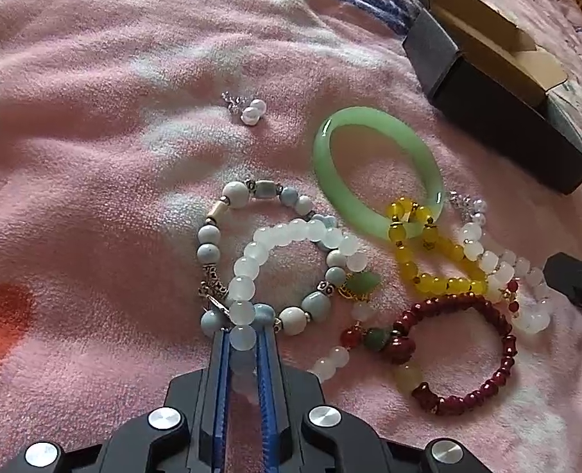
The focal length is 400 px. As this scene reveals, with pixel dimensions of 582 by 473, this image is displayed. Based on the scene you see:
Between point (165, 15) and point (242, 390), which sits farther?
point (165, 15)

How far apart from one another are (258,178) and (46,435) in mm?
124

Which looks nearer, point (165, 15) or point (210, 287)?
point (210, 287)

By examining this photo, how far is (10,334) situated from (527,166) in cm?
30.7

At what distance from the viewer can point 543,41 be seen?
1.662 feet

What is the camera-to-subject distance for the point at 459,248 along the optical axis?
0.186 metres

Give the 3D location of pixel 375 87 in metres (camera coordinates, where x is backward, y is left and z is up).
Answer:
(-0.223, -0.053, 0.089)

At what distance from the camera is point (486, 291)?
180 mm

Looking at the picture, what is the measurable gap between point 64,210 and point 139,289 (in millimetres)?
40

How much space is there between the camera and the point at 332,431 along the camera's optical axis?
0.072m

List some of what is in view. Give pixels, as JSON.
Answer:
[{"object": "white bracelet", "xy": [294, 235]}, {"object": "blue-grey bead bracelet", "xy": [242, 251]}]

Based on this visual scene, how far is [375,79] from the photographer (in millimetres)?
226

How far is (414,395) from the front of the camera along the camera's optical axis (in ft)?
0.466

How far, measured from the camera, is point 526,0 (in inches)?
26.65

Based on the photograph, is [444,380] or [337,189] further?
[337,189]

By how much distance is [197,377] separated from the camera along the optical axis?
3.68 inches

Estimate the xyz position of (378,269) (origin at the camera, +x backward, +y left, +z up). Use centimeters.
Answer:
(-16.2, -3.7, -1.3)

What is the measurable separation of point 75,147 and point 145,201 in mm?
38
